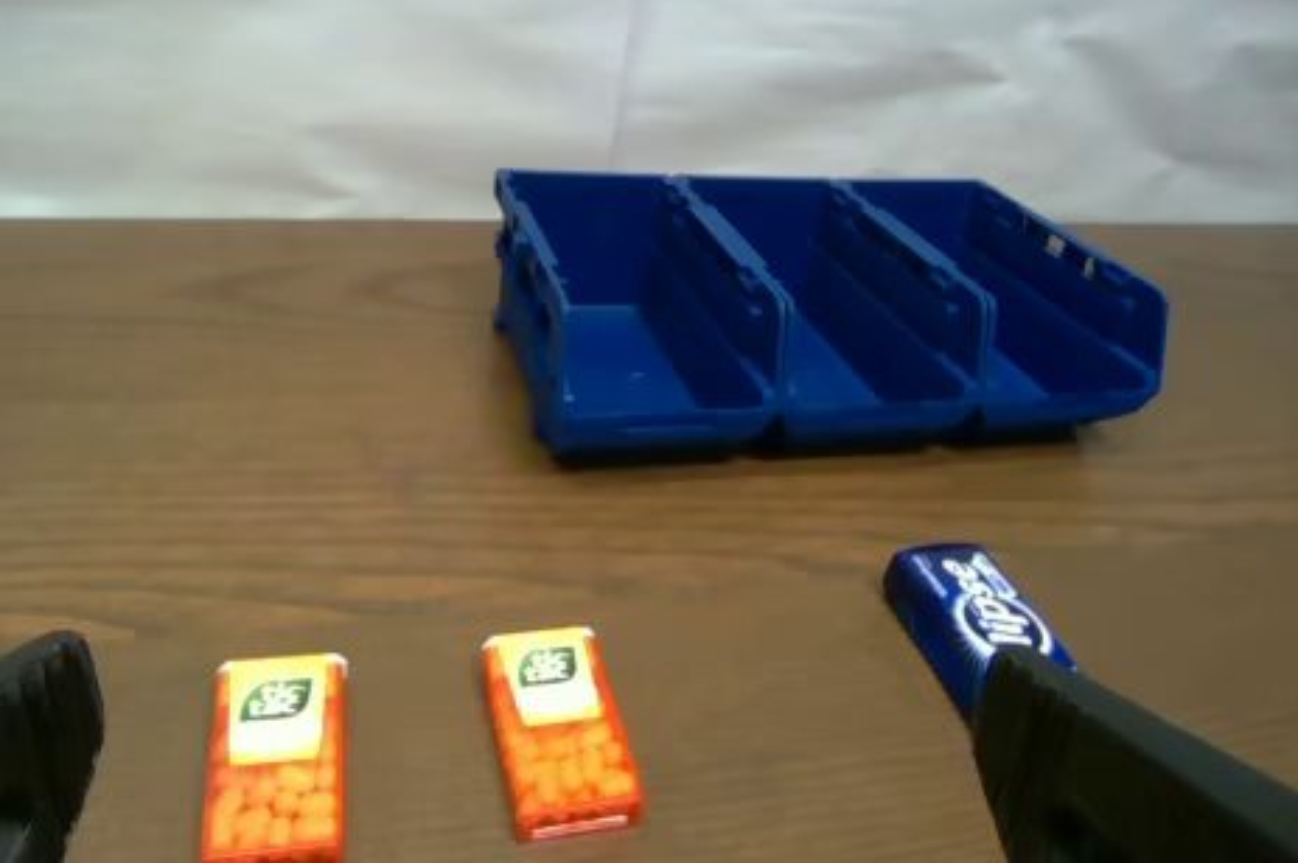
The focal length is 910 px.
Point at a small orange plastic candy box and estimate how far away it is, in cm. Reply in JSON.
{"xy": [273, 811], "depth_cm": 24.3}
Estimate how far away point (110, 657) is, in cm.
29.6
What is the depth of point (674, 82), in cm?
59.5
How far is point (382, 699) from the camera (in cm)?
29.2
